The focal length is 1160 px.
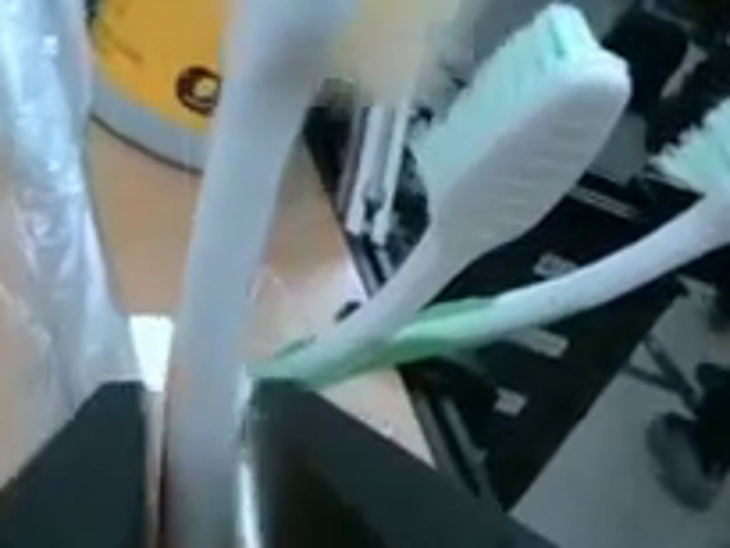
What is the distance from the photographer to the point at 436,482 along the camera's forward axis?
8.6 cm

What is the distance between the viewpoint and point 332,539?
0.083m

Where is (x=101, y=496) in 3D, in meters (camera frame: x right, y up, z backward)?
(-0.018, -0.015, -0.078)

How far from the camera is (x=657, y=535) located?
7.466ft

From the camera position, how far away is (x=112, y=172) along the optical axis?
1.466 ft

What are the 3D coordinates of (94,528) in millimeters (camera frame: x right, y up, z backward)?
(-17, -16, -73)

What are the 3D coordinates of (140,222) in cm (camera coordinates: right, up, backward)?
(-8.3, 1.9, -42.3)

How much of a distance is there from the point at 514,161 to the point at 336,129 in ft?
1.408

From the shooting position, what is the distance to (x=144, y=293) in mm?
382

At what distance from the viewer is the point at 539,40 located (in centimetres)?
13.2

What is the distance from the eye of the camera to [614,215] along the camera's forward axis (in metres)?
0.670

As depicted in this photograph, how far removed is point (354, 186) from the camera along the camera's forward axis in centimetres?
52.5

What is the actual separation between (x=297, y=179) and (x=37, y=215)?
1.430 feet

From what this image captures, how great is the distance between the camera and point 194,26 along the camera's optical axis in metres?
0.459
